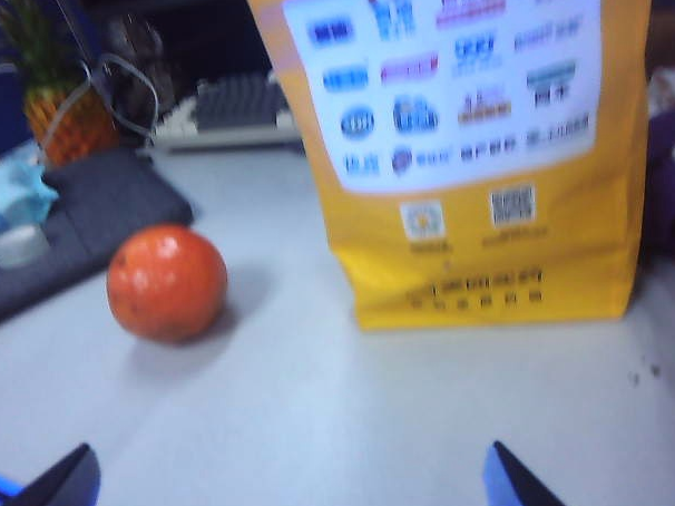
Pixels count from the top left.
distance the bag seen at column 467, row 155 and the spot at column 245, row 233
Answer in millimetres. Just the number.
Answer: 288
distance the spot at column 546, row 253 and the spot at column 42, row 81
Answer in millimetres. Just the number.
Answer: 653
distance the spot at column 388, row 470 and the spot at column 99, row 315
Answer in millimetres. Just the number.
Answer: 278
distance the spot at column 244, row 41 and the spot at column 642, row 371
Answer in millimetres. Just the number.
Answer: 641
